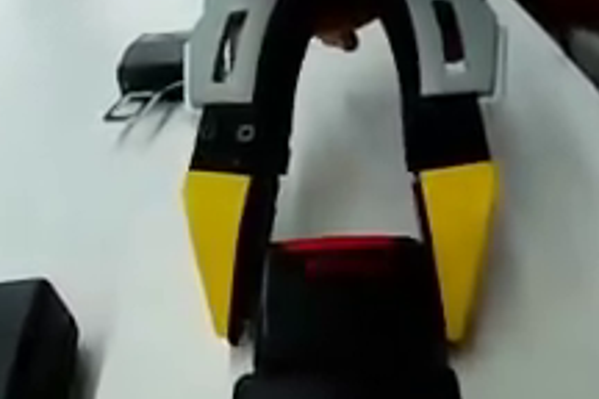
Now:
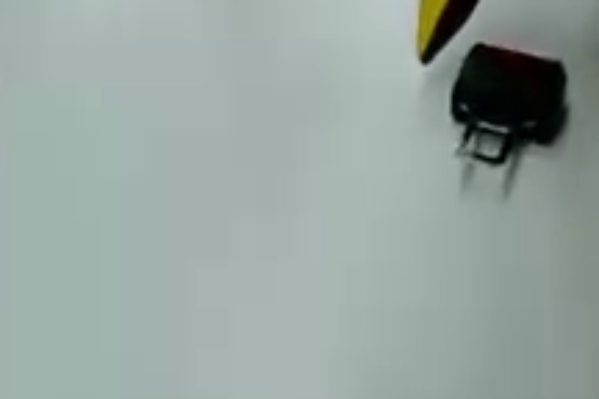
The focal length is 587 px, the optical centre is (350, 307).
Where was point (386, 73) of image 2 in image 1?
[87, 80]
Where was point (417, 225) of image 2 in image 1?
[71, 180]
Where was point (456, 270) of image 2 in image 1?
[90, 202]
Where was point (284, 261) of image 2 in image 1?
out of view
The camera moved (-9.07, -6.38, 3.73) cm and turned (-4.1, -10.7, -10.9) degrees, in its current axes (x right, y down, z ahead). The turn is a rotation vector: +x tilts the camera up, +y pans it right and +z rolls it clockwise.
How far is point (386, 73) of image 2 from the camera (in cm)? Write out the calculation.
Match in image 1: (87, 80)
Lens distortion: too large to triangulate
Depth by eye: about 29.3 cm
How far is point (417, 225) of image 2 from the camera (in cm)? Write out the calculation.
Match in image 1: (71, 180)
Lens distortion: too large to triangulate
Depth by eye: about 21.7 cm
